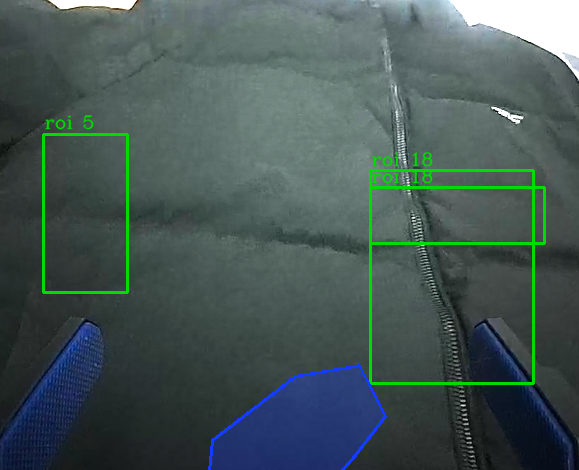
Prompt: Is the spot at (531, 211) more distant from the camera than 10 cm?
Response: yes

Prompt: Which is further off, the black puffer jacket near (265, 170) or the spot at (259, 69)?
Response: spot at (259, 69)

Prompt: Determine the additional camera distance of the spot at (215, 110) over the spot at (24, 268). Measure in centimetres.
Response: 8.4

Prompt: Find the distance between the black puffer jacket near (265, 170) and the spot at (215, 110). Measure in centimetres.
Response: 6.2

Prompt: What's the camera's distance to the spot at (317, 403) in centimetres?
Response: 15.8

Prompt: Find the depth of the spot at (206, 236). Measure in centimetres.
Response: 20.8

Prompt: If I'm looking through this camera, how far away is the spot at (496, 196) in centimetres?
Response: 26.3

